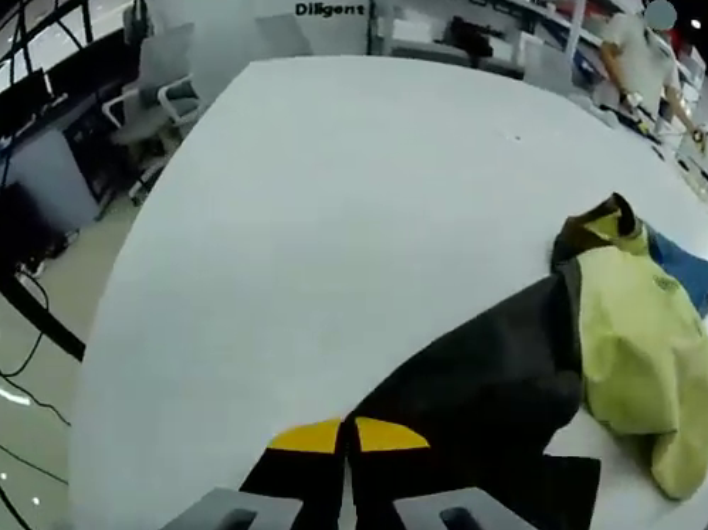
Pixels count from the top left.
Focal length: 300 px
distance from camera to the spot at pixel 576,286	165 millimeters.
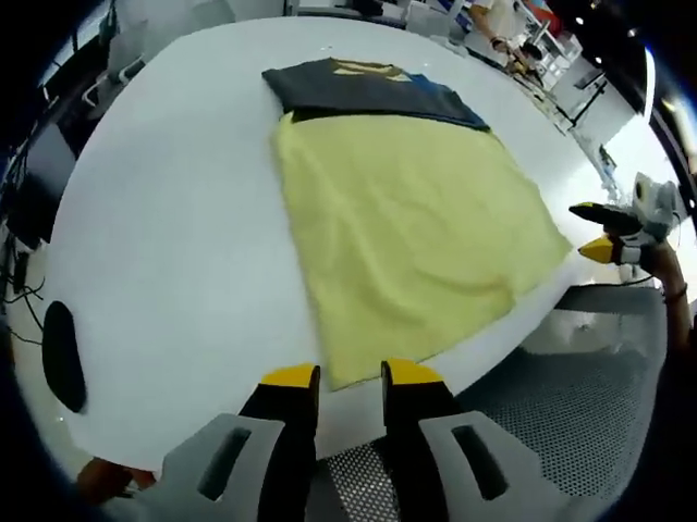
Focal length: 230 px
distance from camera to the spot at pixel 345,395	127 millimeters.
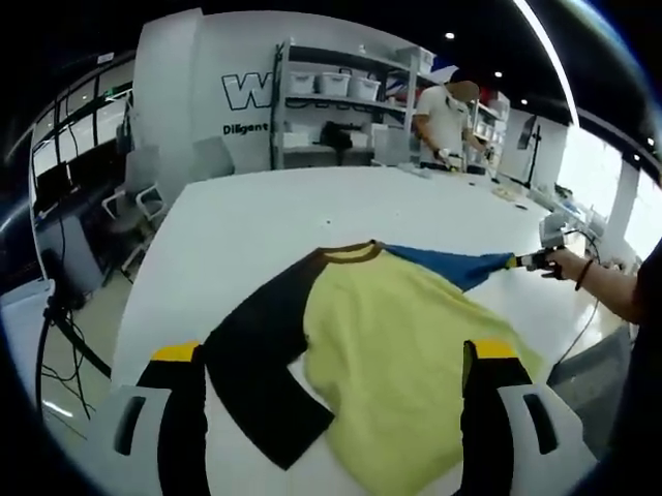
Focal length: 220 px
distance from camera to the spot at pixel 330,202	686 millimeters.
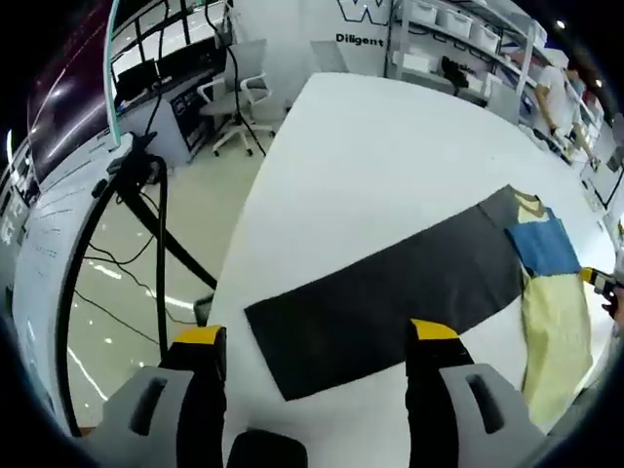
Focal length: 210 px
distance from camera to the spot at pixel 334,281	178 millimeters.
